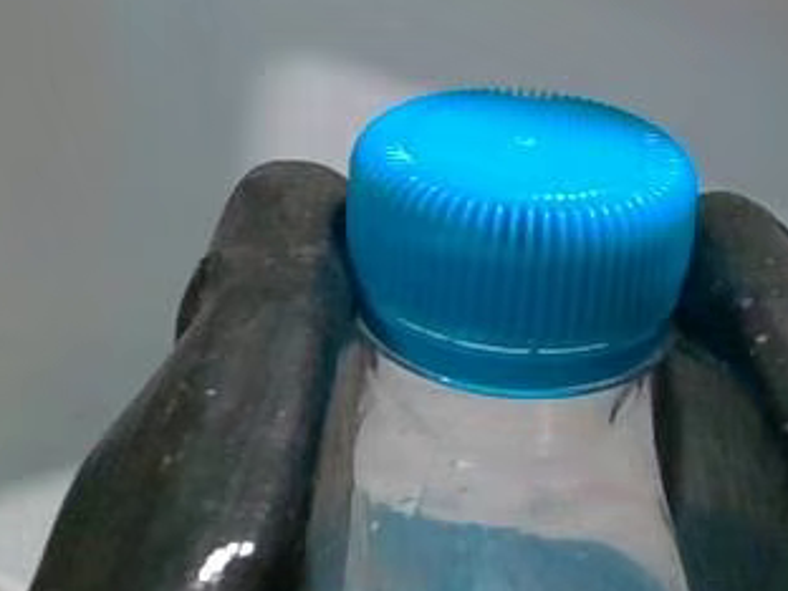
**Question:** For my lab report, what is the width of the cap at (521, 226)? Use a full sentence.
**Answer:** The span of the cap at (521, 226) from edge to edge is 27 mm.

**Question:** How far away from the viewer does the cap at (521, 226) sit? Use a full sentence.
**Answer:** The cap at (521, 226) appears at a camera distance of 74 mm.

